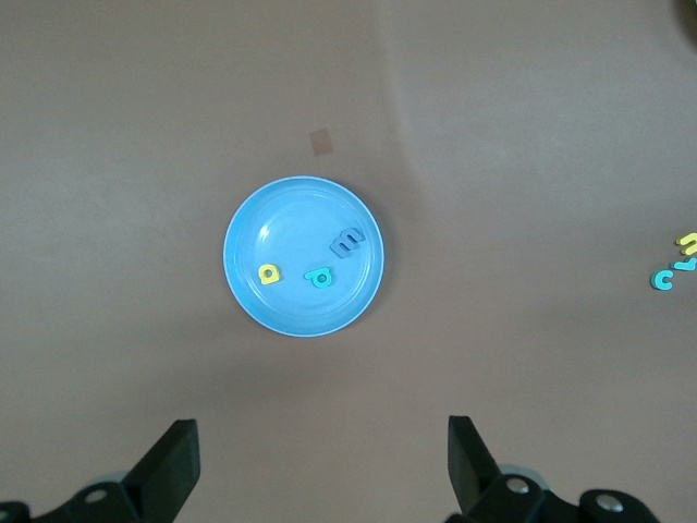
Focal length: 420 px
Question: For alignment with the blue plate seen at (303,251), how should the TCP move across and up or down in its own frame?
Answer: Left 5.2 centimetres; up 4.8 centimetres.

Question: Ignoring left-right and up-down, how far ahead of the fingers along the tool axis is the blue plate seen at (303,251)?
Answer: 37.9 centimetres.

